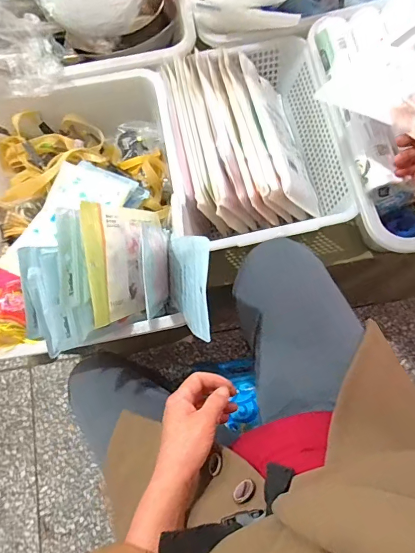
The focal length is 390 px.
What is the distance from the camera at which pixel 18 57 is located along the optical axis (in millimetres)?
639

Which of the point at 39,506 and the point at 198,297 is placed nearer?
the point at 198,297

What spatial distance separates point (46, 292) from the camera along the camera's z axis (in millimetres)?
467

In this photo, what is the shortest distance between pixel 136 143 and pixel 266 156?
28.3cm

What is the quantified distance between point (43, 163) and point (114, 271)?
35.3cm

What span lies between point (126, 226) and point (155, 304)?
0.110 meters

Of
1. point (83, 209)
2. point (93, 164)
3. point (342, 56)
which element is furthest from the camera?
point (93, 164)

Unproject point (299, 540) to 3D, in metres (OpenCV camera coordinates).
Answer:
(0.057, 0.165, 0.240)

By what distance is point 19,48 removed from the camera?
645mm

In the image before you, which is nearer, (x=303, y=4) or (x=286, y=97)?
(x=303, y=4)

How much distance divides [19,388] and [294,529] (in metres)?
1.032

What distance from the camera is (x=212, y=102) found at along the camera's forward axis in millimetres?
626

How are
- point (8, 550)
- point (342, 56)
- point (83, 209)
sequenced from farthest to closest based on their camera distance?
point (8, 550) → point (342, 56) → point (83, 209)

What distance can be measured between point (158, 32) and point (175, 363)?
799 mm

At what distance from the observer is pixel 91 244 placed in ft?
1.429

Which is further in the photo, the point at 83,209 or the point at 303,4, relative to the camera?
the point at 303,4

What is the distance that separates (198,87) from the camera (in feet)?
2.062

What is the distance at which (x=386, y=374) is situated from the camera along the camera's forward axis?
49.1 cm

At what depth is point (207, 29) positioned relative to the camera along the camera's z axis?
69.7 centimetres

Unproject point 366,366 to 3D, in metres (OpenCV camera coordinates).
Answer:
(0.198, 0.112, 0.477)

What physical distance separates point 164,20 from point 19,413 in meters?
1.029

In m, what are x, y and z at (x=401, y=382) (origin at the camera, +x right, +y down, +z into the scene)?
(0.252, 0.138, 0.499)

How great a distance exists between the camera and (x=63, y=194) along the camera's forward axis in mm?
624
